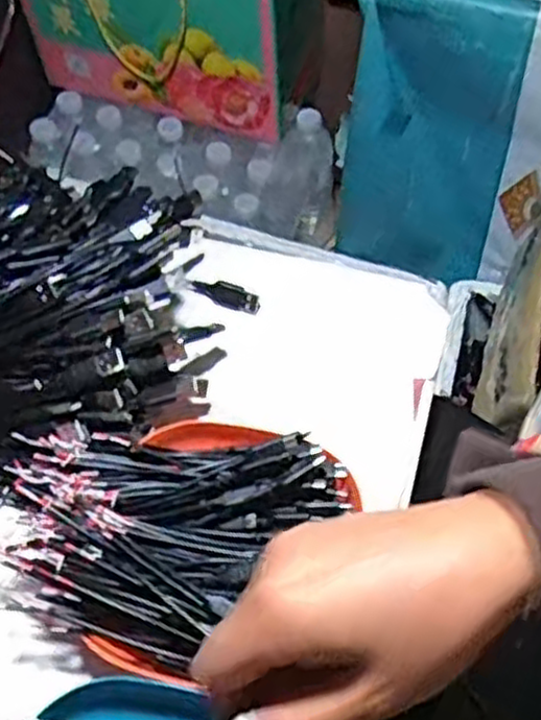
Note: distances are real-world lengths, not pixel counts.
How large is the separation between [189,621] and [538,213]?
0.624 meters

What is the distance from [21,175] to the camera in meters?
0.614

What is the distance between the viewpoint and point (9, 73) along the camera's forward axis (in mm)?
1052

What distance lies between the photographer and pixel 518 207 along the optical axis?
0.847 meters

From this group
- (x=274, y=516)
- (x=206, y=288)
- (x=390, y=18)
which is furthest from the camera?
(x=390, y=18)

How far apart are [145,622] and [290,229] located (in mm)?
809

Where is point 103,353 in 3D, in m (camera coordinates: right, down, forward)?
(-0.089, -0.003, 0.453)

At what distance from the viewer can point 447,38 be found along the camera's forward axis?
2.309 ft

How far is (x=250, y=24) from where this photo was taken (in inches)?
34.86

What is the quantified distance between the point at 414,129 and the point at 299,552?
61.8 cm

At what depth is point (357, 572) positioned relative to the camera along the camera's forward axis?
0.893 ft

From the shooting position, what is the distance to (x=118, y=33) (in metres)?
0.968

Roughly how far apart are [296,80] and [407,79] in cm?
37.1

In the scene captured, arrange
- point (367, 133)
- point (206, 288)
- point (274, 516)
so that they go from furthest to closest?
point (367, 133)
point (206, 288)
point (274, 516)

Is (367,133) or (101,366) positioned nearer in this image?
(101,366)

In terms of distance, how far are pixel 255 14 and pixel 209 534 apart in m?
0.648

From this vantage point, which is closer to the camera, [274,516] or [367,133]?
[274,516]

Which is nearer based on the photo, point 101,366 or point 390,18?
point 101,366

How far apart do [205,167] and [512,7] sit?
1.461ft

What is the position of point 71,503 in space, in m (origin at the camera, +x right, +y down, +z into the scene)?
(-0.099, 0.073, 0.418)

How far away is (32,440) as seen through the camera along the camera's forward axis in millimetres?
439

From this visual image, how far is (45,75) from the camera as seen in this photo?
1082 millimetres

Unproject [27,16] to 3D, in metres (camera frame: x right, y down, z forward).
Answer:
(-0.285, -0.410, 1.009)
